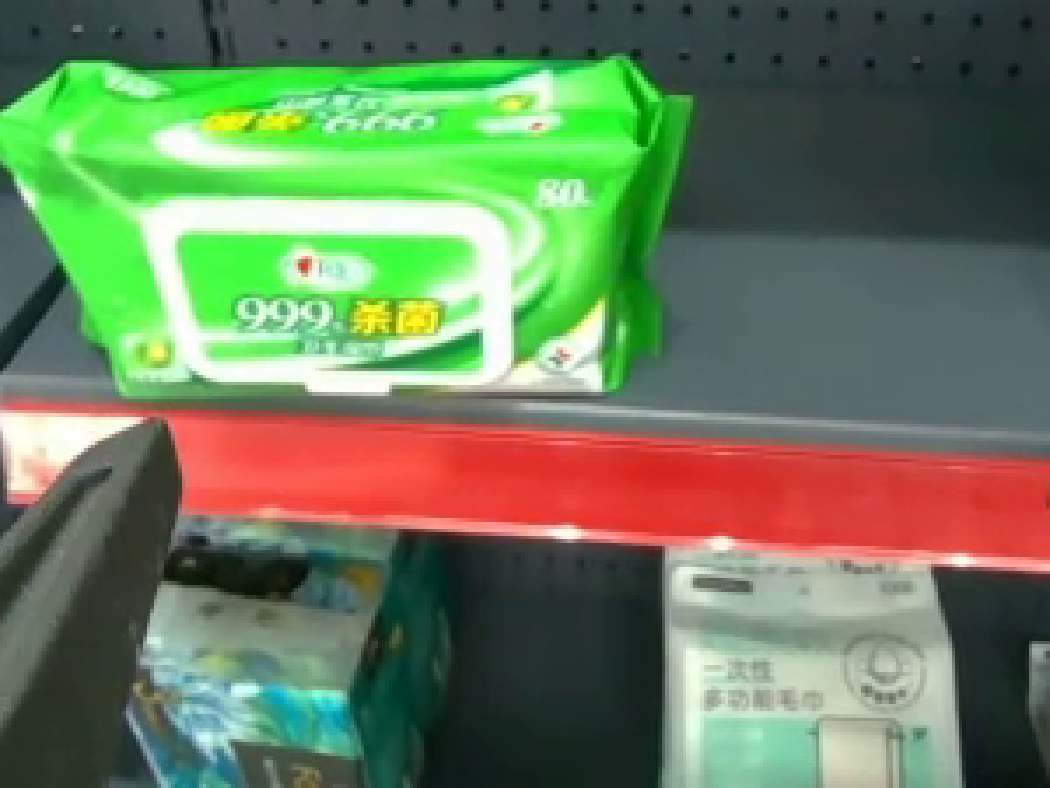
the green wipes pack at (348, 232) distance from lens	35 centimeters
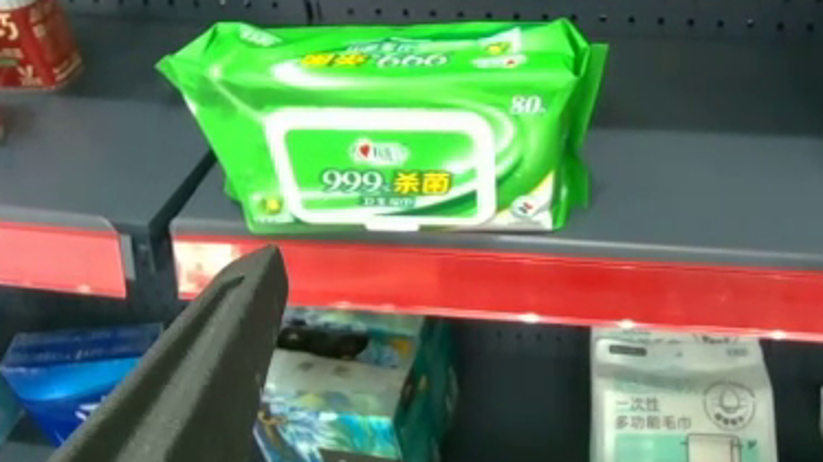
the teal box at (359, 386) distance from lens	58 centimeters
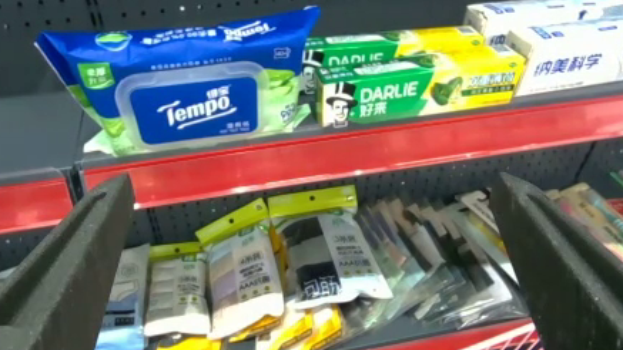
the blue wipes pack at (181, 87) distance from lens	36 centimeters
